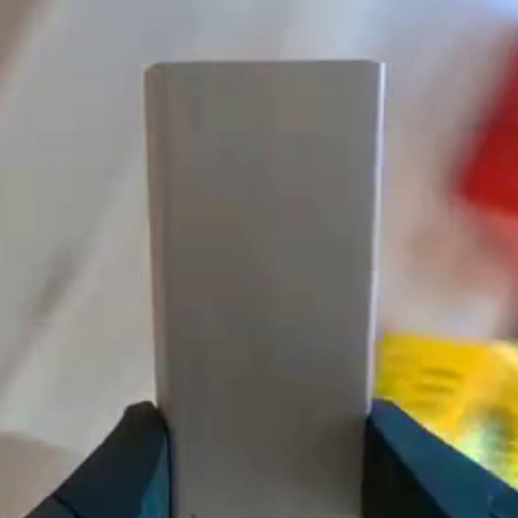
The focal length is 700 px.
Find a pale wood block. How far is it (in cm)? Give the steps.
Position in the image: (265, 128)
Opposite edges: (159, 383), (367, 383)
Size in pixels = 367 - 159 = 208 px
True size ~ 2.7 cm
Depth = focal length * true size / size in pixels = 700 * 2.7 / 208 = 9.1 cm
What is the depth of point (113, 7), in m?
0.179
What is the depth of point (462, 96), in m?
0.281
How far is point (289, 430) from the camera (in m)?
0.092
